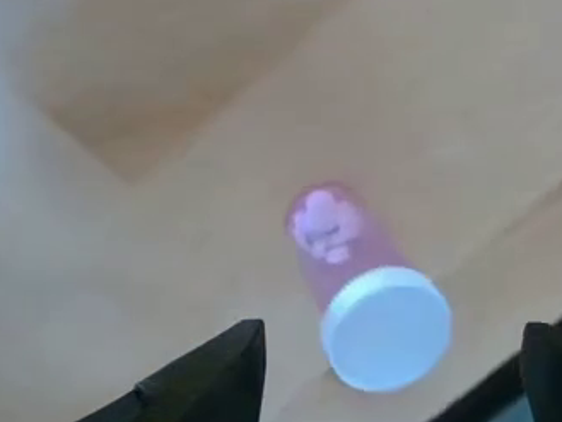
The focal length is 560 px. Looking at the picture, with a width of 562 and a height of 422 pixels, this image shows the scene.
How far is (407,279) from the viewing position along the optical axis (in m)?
0.100

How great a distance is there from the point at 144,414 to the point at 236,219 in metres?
0.104

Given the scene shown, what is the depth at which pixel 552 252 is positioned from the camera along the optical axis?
191 mm

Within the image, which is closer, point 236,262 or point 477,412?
point 236,262

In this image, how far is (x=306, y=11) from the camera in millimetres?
148

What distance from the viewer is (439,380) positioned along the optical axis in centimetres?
21.0

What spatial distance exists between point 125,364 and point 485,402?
14.1 cm

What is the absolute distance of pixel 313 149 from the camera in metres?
0.164

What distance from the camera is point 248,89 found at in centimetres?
15.5

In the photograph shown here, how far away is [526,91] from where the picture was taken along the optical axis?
6.48 inches

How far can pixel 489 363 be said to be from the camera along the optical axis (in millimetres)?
209

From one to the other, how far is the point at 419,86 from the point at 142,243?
0.093 meters

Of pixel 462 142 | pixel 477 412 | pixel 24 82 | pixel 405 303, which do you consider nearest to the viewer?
pixel 405 303

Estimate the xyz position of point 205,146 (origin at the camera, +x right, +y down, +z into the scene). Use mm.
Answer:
(-20, -18, 159)

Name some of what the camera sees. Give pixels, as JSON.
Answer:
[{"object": "pink medicine bottle", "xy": [354, 265]}]

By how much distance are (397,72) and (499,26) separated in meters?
0.033

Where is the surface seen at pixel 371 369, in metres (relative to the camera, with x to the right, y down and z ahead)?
(0.018, 0.031, 0.105)

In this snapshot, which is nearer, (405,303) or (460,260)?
(405,303)
